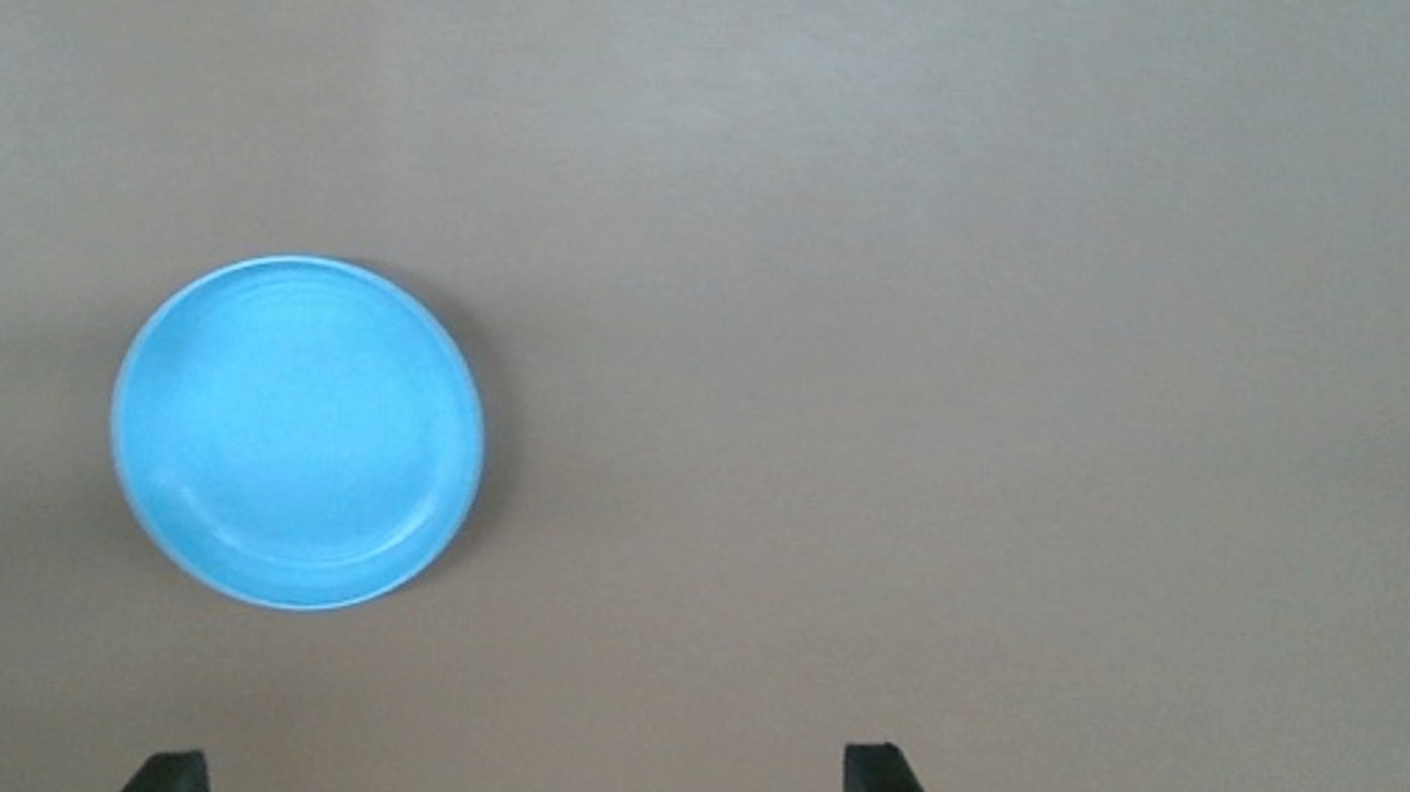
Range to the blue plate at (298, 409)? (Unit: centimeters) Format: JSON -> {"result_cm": 59.5}
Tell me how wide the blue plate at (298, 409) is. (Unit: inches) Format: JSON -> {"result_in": 7.8}
